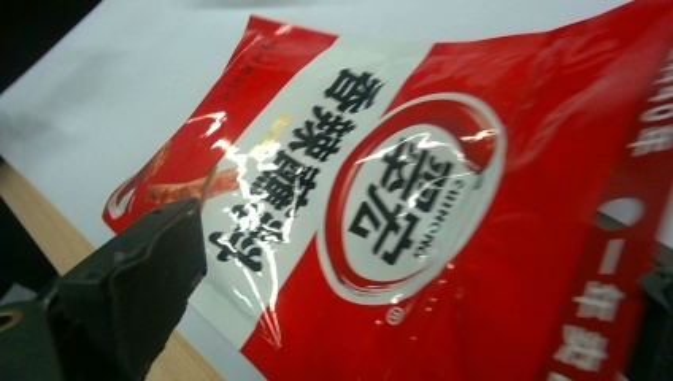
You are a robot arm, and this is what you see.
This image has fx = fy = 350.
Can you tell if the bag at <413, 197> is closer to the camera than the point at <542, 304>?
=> No
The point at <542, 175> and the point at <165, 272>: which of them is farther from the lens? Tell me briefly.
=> The point at <542, 175> sits farther back.
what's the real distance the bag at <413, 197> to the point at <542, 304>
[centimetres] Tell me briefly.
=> Roughly 5.4 centimeters in a straight line.
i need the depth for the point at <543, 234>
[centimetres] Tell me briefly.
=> It's about 11.0 centimeters away.
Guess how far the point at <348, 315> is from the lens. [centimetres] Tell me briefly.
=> The point at <348, 315> sits about 12.0 centimeters away.
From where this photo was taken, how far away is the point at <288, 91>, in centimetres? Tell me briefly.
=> Roughly 17.9 centimeters from the viewpoint.
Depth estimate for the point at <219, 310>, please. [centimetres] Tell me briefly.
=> 14.0 centimeters.
